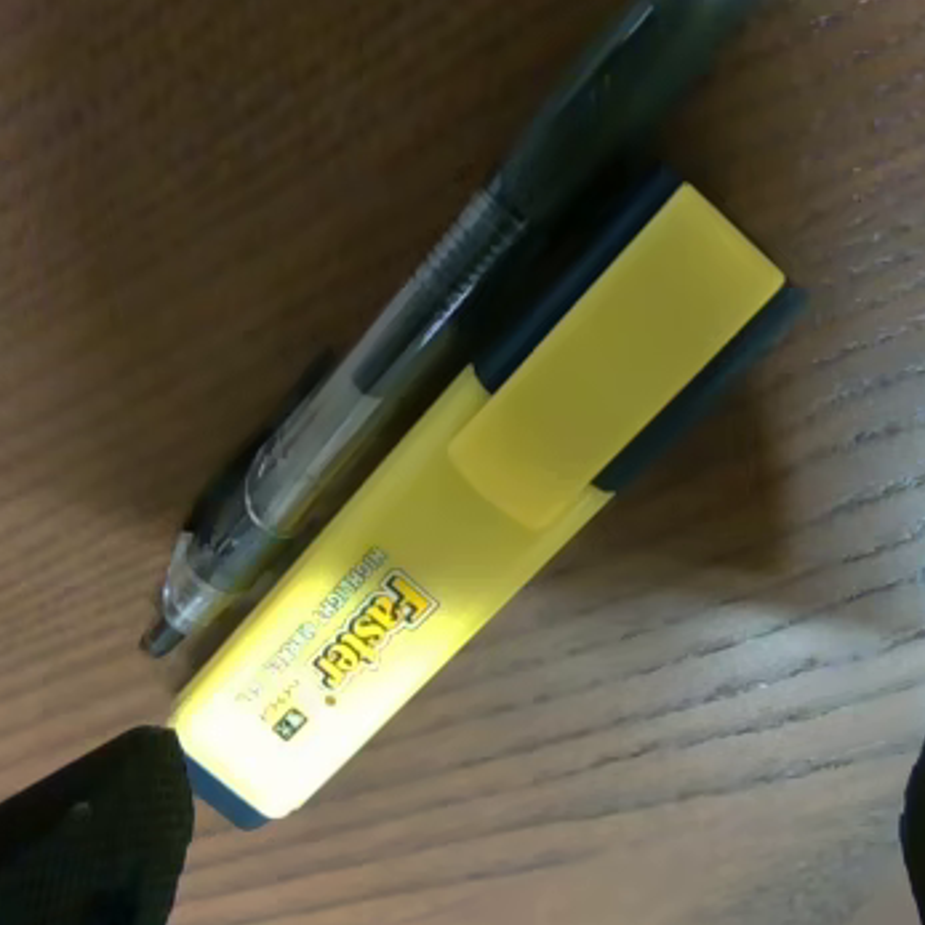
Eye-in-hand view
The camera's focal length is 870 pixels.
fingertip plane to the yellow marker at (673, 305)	2cm.
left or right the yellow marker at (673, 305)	Right.
